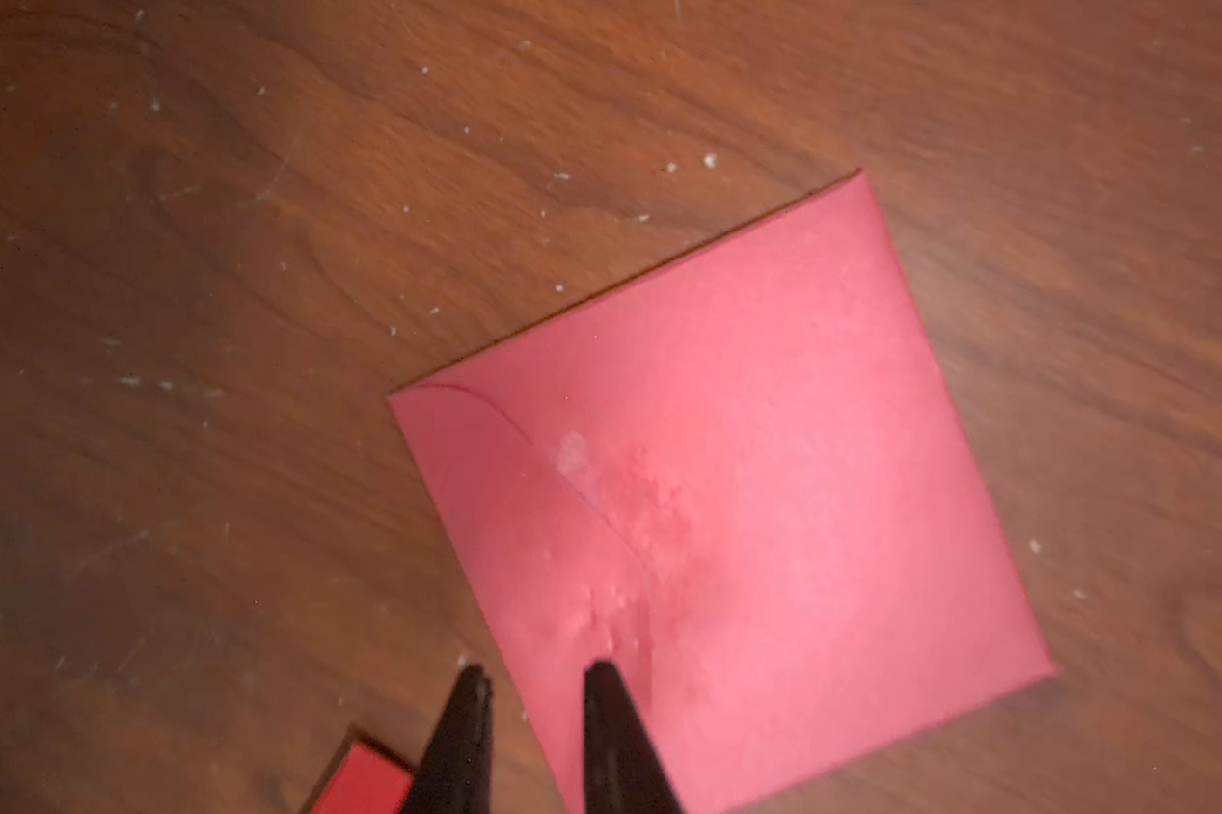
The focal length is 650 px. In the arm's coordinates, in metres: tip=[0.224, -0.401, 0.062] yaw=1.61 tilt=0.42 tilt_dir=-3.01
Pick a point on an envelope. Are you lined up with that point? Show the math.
Envelope: at (725, 501)
Where the gripper would land: (552, 550)
Offset right in the picture: about 0.037 m
Offset up in the picture: about 0.011 m
Picture right, in the arm's axes = (cos(yaw), sin(yaw)) = (cos(1.61), sin(1.61)) = (-0.039, 0.999)
Picture up, in the arm's axes = (-sin(yaw), cos(yaw)) = (-0.999, -0.039)
Move = offset right * picture right + offset up * picture up = 0.037 * (-0.039, 0.999) + 0.011 * (-0.999, -0.039) = (-0.012, 0.037) m
New position = tip + move = (0.224, -0.401) + (-0.012, 0.037) = (0.212, -0.364) m
Distance to move = sqrt((-0.012)^2 + 0.037^2) = 0.039 m
Lined up (within 0.02 m)? 0.039 >= 0.02, so no
